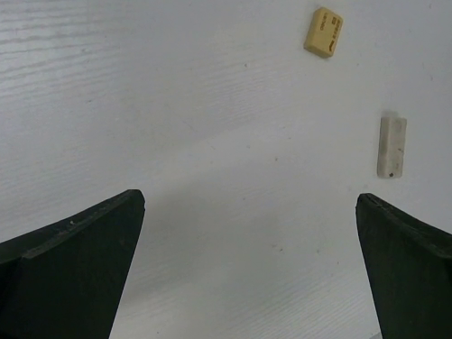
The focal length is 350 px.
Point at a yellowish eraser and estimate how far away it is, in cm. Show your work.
Position in the image: (321, 41)
Opposite edges: (317, 54), (330, 11)
Size in the image = √((330 - 317)² + (54 - 11)²) = 45 px
Actual size ≈ 3.4 cm
Depth = focal length · actual size / size in the image = 350 · 3.4 / 45 = 26.4 cm
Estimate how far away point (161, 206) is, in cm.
24.1
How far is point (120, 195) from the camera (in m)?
0.134
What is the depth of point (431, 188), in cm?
34.8
